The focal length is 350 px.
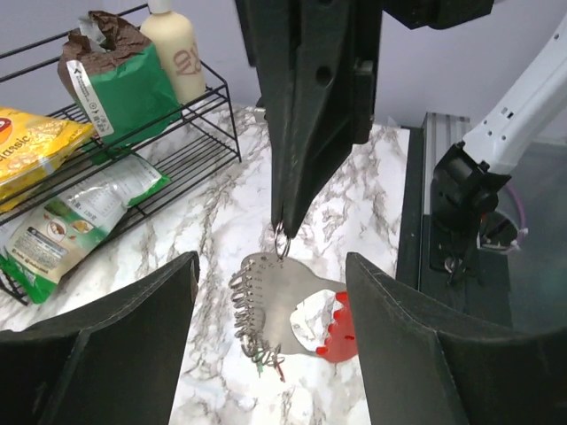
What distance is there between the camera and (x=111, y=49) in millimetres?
457

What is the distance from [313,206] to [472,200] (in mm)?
251

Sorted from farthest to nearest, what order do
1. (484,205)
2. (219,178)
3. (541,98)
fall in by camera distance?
1. (219,178)
2. (484,205)
3. (541,98)

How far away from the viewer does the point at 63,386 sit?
0.06 m

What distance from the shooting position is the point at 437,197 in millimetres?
562

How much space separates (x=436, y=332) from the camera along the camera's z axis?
0.218ft

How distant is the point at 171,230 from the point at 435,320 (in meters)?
0.56

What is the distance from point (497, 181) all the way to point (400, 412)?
1.522ft

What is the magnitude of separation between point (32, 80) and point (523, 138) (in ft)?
2.67

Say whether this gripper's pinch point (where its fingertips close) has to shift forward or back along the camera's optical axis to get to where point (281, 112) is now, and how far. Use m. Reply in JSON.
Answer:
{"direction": "forward", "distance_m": 0.025}

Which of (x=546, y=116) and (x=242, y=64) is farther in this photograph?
(x=242, y=64)

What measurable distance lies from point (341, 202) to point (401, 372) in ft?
1.79

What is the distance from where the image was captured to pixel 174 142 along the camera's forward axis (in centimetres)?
73.2

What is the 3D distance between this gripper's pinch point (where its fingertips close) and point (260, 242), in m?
0.42

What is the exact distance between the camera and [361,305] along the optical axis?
0.12 metres

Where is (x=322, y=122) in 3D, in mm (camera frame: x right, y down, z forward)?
(19, -49, 181)

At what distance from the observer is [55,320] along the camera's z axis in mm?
78

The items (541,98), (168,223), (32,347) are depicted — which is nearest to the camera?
(32,347)

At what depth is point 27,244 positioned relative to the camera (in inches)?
18.41

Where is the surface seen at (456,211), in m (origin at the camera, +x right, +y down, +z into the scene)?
(0.256, -0.008, 0.517)

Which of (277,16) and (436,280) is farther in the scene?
(436,280)

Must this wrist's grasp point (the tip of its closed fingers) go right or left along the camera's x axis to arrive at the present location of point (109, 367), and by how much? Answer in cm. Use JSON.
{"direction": "left", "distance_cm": 3.2}

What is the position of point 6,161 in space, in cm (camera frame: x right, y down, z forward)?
(-36.0, -7.1, 44.2)

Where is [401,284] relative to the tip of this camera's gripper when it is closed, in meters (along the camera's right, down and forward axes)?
(0.042, 0.002, -0.043)

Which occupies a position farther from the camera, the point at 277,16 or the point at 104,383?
the point at 277,16

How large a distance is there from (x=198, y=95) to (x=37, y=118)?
23.7 centimetres

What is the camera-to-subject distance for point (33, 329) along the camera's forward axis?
0.07m
